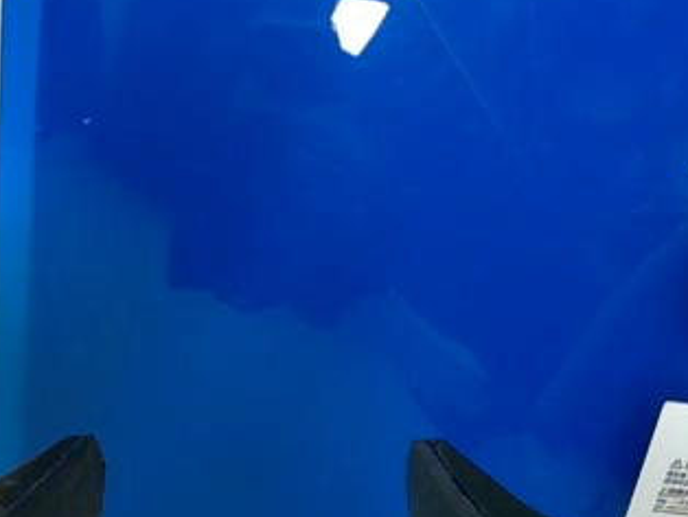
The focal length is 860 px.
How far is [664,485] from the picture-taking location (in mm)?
262

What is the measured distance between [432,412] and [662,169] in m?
0.091

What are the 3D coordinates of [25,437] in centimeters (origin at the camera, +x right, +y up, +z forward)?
(-9.3, -5.2, 24.1)

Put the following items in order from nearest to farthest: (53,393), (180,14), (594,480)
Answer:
(180,14) → (53,393) → (594,480)

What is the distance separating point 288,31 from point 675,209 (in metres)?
0.115

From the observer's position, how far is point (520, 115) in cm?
23.1

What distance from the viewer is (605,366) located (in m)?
0.252

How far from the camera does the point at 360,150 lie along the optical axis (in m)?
0.229

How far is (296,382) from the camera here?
24.4cm

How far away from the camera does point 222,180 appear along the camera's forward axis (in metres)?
0.228

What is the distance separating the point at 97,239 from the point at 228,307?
0.040m

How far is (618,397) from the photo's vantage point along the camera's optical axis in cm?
25.5

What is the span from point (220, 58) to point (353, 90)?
0.114 ft

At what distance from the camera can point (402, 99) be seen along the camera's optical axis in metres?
0.227

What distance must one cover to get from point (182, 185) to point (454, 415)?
0.102m

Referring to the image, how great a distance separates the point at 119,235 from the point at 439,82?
0.303 ft

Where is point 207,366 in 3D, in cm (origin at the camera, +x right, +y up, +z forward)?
(-3.9, -3.1, 24.1)

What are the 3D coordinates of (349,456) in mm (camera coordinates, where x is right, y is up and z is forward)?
(2, -59, 253)

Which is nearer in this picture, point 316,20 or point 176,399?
point 316,20

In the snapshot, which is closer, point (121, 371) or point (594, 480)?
point (121, 371)

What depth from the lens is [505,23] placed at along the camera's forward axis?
0.225m

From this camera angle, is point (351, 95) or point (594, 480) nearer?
point (351, 95)

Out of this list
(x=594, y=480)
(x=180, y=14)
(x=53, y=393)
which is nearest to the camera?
(x=180, y=14)
